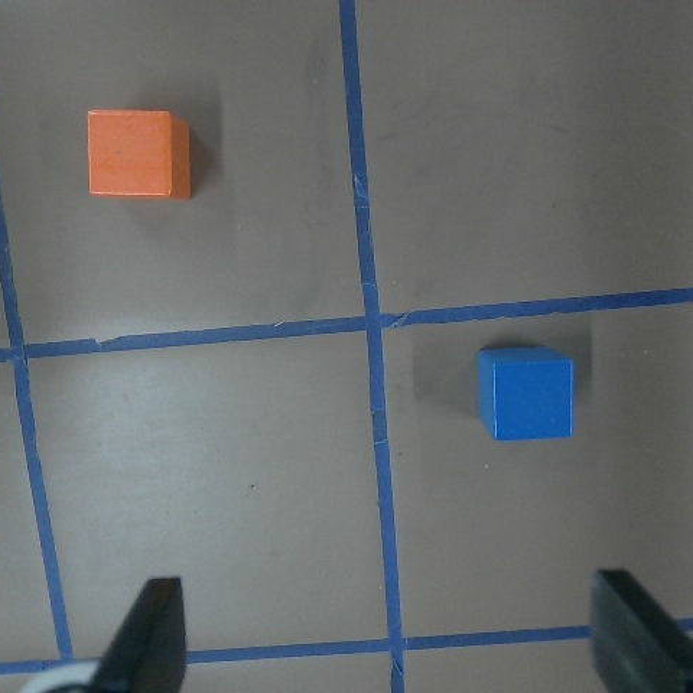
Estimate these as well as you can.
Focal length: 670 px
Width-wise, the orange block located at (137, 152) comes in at 2.5 inches.
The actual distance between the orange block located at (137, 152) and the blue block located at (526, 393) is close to 10.7 inches.
